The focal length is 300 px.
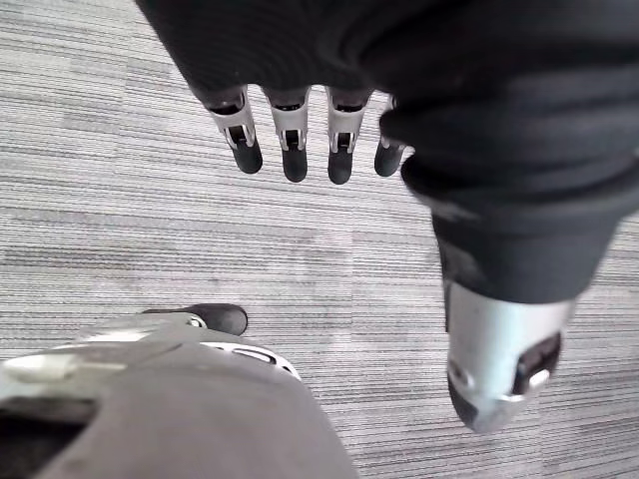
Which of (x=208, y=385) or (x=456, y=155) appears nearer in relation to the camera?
(x=456, y=155)

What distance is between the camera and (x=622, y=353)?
79.1 cm

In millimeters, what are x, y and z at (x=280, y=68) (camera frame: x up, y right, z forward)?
(47, -12, 79)

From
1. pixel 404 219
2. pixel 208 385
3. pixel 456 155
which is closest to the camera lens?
pixel 456 155

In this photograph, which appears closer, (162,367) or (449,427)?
(162,367)

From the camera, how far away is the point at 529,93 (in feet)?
0.143

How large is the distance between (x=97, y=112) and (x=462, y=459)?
101.6 centimetres

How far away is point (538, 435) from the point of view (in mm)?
695

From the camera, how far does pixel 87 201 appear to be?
1.798ft

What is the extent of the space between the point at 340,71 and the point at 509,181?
0.169ft

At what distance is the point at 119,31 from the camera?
60.7 centimetres

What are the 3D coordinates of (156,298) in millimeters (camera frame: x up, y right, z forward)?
(-90, -310, 546)

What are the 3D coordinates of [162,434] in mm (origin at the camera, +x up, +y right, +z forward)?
(-58, -51, 94)

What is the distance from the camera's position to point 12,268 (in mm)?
503

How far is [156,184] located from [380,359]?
56.9 centimetres

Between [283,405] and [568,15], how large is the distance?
6.20 inches

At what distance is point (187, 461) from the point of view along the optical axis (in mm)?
88

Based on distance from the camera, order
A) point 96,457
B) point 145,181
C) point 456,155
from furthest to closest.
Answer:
point 145,181
point 96,457
point 456,155

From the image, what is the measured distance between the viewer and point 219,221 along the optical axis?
23.41 inches

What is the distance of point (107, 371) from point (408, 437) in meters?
0.656

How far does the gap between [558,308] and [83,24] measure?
2.890 feet

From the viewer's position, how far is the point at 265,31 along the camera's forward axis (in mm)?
67

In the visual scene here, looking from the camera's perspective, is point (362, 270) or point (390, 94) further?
point (362, 270)
